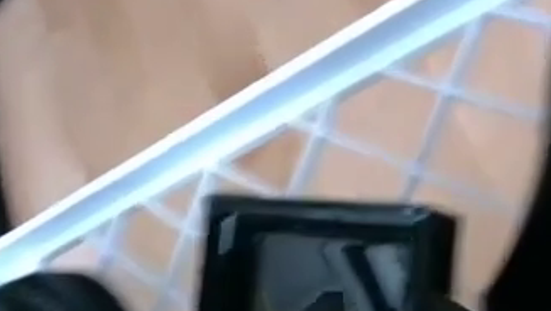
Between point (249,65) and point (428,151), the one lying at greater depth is point (249,65).
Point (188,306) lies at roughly one hundred ninety-five millimetres from the camera.
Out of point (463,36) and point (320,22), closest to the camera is point (463,36).
